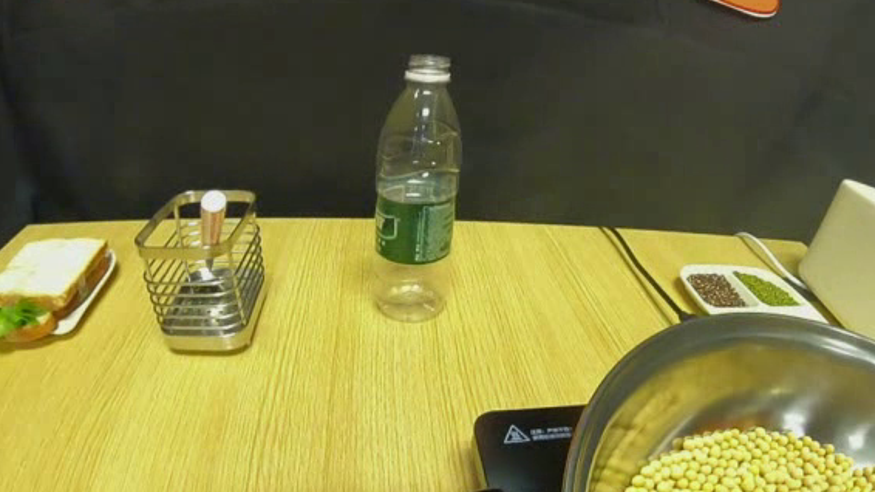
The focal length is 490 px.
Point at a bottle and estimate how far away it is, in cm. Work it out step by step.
Position in the image: (418, 169)
Endpoints: (376, 188), (456, 188)
Size in pixels = 456 − 376 = 80 px
Actual size ≈ 6.0 cm
Distance = focal length × actual size ÷ size in pixels = 490 × 6.0 ÷ 80 = 36.8 cm
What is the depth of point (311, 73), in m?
0.509
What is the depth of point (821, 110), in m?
0.631
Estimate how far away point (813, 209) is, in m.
0.762
